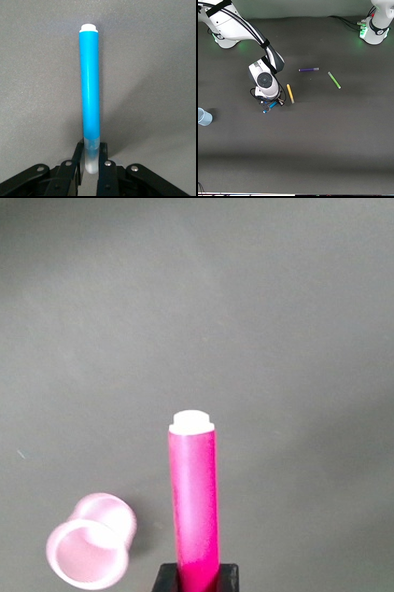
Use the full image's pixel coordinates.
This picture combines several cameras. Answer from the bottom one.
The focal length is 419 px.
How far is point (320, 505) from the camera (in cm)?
60.3
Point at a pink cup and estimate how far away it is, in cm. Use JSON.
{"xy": [93, 541], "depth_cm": 54.7}
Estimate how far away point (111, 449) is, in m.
0.567
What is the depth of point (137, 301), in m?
0.519
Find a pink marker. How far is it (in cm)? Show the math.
Pixel: (194, 510)
Endpoints: (176, 557), (218, 555)
Size in the image = sqrt((218 - 176)**2 + (557 - 555)**2) = 42 px
Physical size ~ 1.5 cm
Distance from the camera = focal length * physical size / size in the image = 419 * 1.5 / 42 = 15.0 cm
